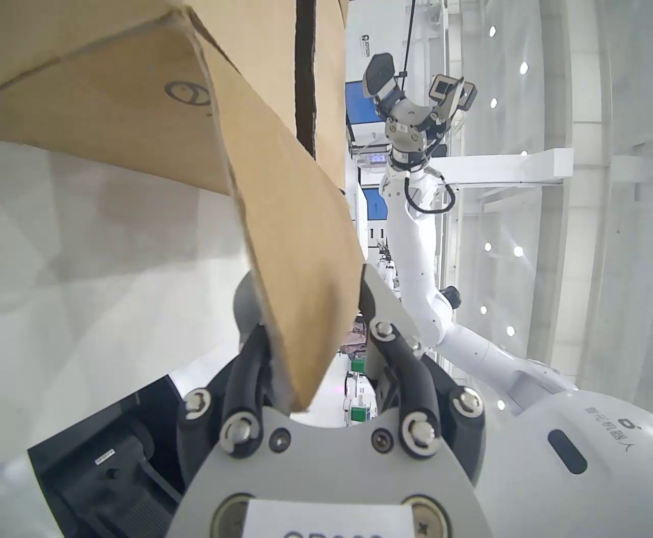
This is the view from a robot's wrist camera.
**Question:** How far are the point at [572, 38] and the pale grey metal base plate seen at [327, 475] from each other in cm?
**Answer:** 648 cm

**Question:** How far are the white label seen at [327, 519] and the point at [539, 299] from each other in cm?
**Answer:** 664 cm

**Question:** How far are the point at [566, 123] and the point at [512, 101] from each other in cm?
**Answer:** 139 cm

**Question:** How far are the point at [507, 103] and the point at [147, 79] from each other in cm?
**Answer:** 708 cm

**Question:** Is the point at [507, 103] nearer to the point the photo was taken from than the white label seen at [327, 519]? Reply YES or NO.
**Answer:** NO

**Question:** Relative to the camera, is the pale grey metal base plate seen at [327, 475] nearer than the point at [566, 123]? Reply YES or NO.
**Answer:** YES

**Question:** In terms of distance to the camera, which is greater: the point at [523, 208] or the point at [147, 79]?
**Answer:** The point at [523, 208]

